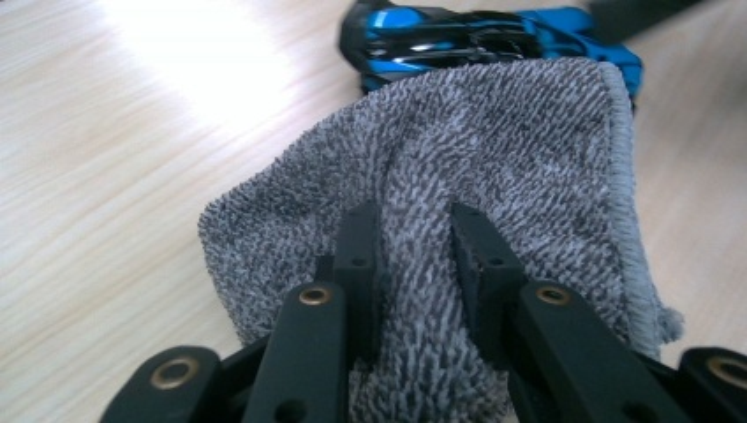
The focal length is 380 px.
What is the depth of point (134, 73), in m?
0.226
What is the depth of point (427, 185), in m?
0.090
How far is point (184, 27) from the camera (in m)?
0.250
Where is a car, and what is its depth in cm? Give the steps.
Pixel: (402, 41)
Edges: (339, 45), (631, 51)
Size in pixels = sqrt((631 - 339)^2 + (51 - 45)^2) = 292 px
Actual size ≈ 14.6 cm
Depth = focal length * actual size / size in pixels = 380 * 14.6 / 292 = 19.0 cm
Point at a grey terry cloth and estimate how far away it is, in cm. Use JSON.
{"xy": [501, 136], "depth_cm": 9.8}
